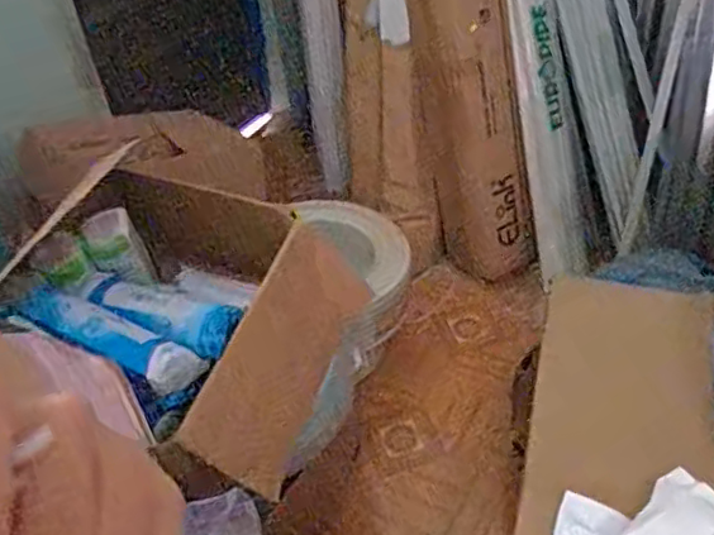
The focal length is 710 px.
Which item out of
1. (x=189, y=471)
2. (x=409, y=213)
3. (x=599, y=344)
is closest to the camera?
(x=189, y=471)

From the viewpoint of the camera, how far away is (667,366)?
61.87 inches

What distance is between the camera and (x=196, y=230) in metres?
1.33

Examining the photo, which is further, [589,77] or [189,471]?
[589,77]

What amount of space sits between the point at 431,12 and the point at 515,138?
0.43 meters

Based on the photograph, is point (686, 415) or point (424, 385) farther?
point (424, 385)

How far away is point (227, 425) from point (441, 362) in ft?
2.84

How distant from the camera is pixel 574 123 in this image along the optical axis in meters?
1.96

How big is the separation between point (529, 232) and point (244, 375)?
119.5 centimetres

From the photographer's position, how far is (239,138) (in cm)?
239.2

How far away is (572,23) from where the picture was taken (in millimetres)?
1956

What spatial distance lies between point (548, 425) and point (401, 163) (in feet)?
3.04

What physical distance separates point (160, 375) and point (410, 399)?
35.00 inches

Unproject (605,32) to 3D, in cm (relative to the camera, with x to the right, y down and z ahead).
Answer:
(72.0, -68.3, 200.0)

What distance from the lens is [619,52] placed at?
202.0cm

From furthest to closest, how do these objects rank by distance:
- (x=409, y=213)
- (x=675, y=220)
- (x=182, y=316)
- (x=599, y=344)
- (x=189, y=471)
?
(x=409, y=213), (x=675, y=220), (x=599, y=344), (x=182, y=316), (x=189, y=471)

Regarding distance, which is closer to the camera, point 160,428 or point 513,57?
point 160,428

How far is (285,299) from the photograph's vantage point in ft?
3.96

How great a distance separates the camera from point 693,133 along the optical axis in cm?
182.0

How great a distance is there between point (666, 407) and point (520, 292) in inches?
23.99

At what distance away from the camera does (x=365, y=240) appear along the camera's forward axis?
1.84m

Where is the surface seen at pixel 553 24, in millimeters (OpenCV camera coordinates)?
(536, -663, 1893)

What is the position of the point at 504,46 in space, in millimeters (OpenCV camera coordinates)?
(407, -612, 1933)
